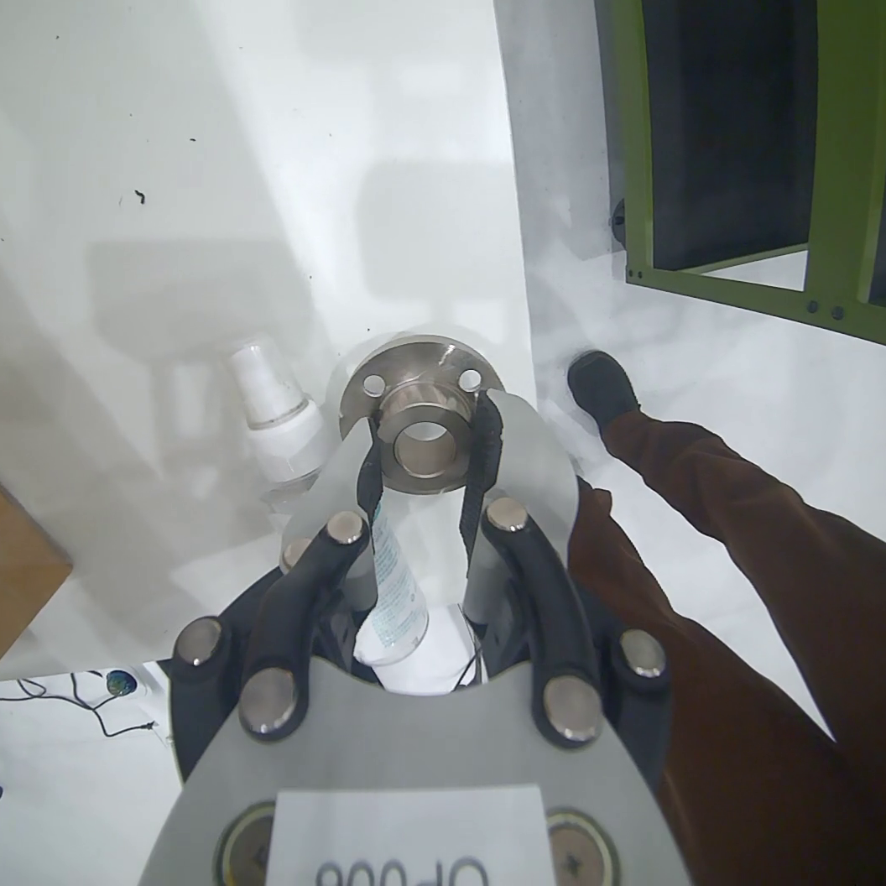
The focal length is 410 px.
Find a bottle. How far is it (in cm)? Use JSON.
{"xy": [287, 429], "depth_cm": 14.1}
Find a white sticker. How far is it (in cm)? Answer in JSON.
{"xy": [481, 835], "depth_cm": 4.4}
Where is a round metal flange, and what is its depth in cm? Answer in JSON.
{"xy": [417, 386], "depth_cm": 12.6}
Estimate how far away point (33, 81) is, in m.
0.104
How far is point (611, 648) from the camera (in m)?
0.068
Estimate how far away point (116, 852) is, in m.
1.543
